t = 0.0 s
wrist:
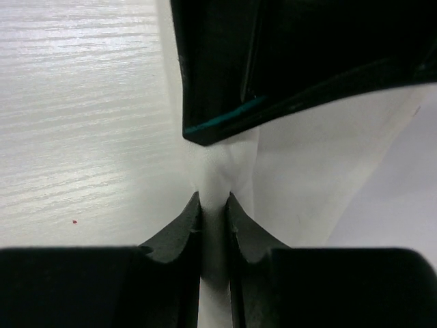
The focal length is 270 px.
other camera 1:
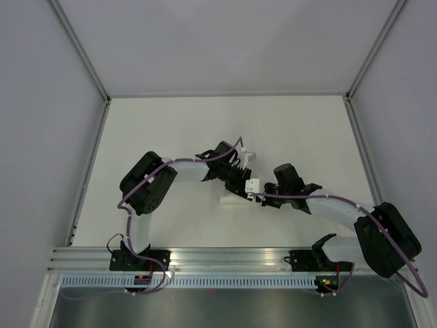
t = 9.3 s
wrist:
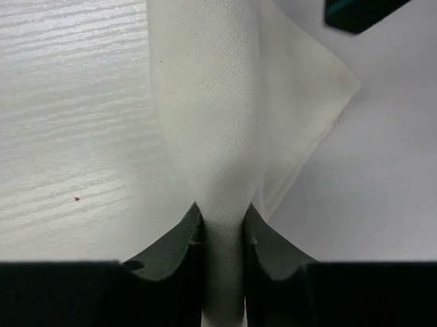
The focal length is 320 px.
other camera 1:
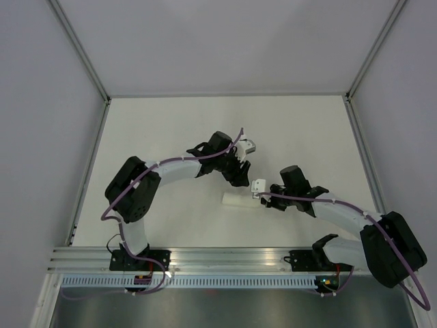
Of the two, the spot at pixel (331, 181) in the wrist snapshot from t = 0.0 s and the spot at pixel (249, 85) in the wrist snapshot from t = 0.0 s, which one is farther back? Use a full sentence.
Between the spot at pixel (331, 181) in the wrist snapshot from t = 0.0 s and the spot at pixel (249, 85) in the wrist snapshot from t = 0.0 s, the one lying at greater depth is the spot at pixel (331, 181) in the wrist snapshot from t = 0.0 s.
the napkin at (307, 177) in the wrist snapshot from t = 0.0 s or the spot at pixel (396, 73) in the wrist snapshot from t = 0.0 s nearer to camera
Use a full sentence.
Of the two, the napkin at (307, 177) in the wrist snapshot from t = 0.0 s and the spot at pixel (396, 73) in the wrist snapshot from t = 0.0 s, the one nearest the camera is the spot at pixel (396, 73) in the wrist snapshot from t = 0.0 s.
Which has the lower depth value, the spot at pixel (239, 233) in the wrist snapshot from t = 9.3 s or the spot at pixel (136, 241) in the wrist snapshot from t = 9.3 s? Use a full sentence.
For the spot at pixel (239, 233) in the wrist snapshot from t = 9.3 s versus the spot at pixel (136, 241) in the wrist snapshot from t = 9.3 s, closer to the camera is the spot at pixel (239, 233) in the wrist snapshot from t = 9.3 s.
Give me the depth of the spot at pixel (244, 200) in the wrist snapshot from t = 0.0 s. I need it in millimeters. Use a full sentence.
The distance between the lens and the spot at pixel (244, 200) in the wrist snapshot from t = 0.0 s is 163 millimetres.
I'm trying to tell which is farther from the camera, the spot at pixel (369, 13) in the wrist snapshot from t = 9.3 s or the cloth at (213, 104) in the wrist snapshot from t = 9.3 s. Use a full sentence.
Depth comparison of the spot at pixel (369, 13) in the wrist snapshot from t = 9.3 s and the cloth at (213, 104) in the wrist snapshot from t = 9.3 s: the farther is the cloth at (213, 104) in the wrist snapshot from t = 9.3 s.
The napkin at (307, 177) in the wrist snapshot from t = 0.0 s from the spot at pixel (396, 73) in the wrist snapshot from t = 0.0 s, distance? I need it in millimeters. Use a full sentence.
Taking depth into account, the napkin at (307, 177) in the wrist snapshot from t = 0.0 s and the spot at pixel (396, 73) in the wrist snapshot from t = 0.0 s are 116 millimetres apart.
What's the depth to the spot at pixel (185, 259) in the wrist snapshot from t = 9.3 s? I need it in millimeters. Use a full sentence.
Seen from the camera, the spot at pixel (185, 259) in the wrist snapshot from t = 9.3 s lies at a depth of 79 millimetres.
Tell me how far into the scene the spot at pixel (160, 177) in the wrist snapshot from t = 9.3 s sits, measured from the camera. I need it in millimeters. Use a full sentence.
The spot at pixel (160, 177) in the wrist snapshot from t = 9.3 s sits 154 millimetres from the camera.
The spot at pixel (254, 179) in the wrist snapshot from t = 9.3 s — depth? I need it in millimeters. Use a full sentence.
The distance from the camera to the spot at pixel (254, 179) in the wrist snapshot from t = 9.3 s is 133 millimetres.
